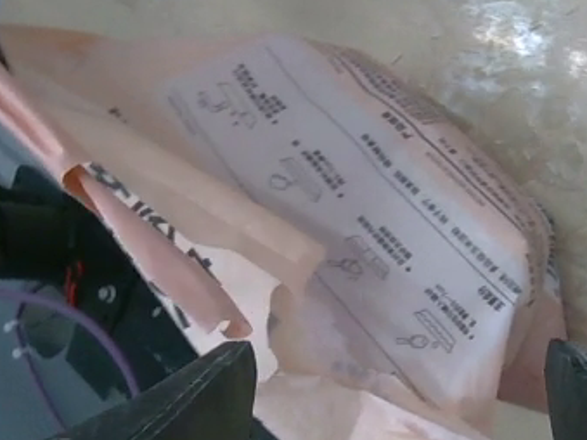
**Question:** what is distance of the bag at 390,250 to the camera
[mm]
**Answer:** 267 mm

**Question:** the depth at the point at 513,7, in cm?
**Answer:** 36.2 cm

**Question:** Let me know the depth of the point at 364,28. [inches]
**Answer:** 16.9 in

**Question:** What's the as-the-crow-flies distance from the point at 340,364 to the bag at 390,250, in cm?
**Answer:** 5.5 cm

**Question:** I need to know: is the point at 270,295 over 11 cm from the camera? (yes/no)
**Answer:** yes

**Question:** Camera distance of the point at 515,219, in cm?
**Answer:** 27.8 cm

